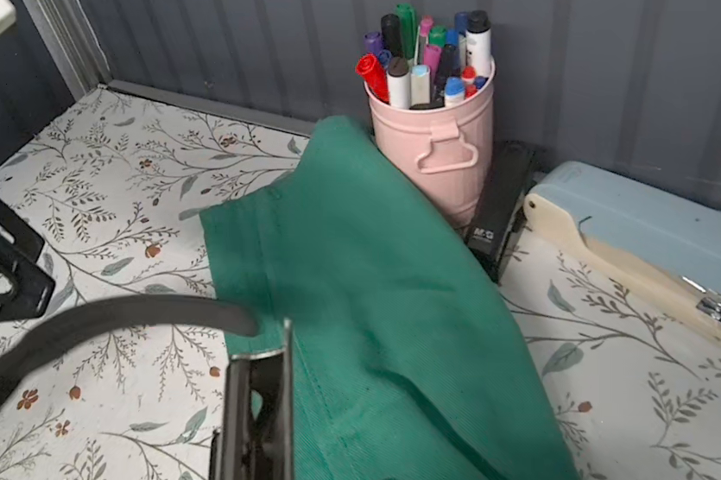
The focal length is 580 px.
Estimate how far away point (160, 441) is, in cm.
39.7
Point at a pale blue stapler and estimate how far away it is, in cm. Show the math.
Location: (693, 258)
Endpoints: (626, 286), (677, 197)
Size in pixels = √((677 - 626)² + (286 - 197)²) = 103 px
Actual size ≈ 6.4 cm
Distance = focal length × actual size / size in pixels = 580 × 6.4 / 103 = 36.0 cm
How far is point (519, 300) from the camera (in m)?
0.410
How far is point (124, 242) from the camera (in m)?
0.547
